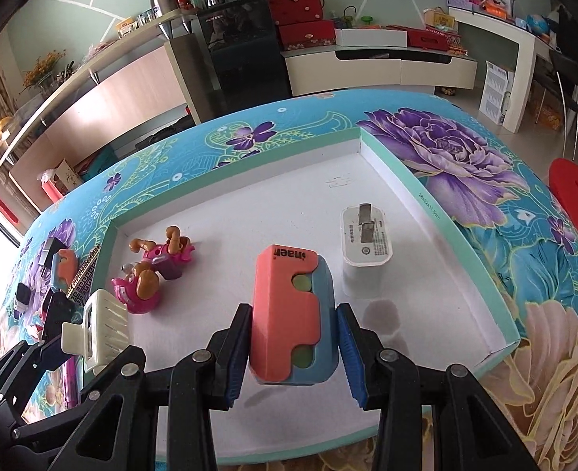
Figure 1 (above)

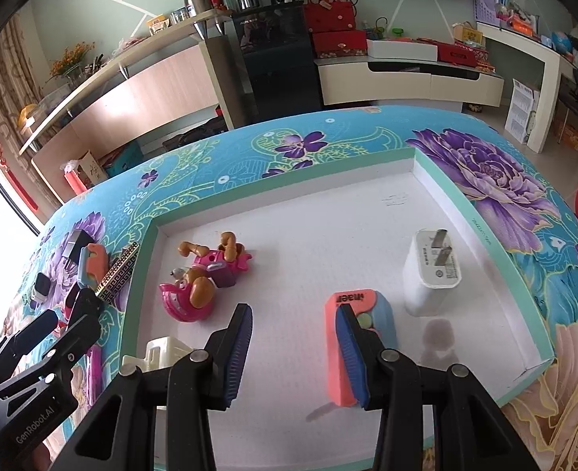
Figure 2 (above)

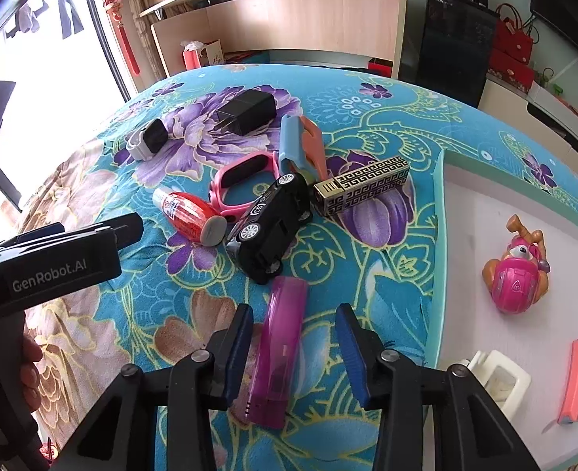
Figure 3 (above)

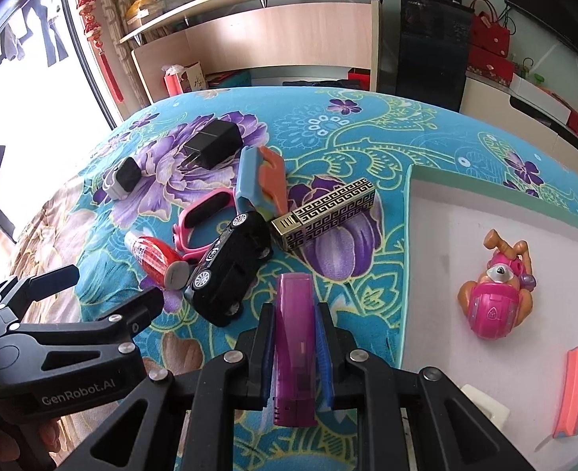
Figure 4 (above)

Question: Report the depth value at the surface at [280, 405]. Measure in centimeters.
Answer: 8.9cm

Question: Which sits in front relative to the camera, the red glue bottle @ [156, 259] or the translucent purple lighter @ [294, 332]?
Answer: the translucent purple lighter

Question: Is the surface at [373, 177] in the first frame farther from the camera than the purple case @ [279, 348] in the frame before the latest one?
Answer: yep

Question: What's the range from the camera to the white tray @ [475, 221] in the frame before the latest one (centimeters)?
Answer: 14.6cm

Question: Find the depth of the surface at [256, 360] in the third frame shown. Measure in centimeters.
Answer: 11.0cm

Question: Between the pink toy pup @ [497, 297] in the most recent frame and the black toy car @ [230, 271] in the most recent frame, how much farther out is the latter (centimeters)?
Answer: 4.6cm

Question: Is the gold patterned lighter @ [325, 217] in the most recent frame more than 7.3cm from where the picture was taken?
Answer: yep

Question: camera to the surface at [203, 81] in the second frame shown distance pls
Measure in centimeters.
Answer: 109.5cm

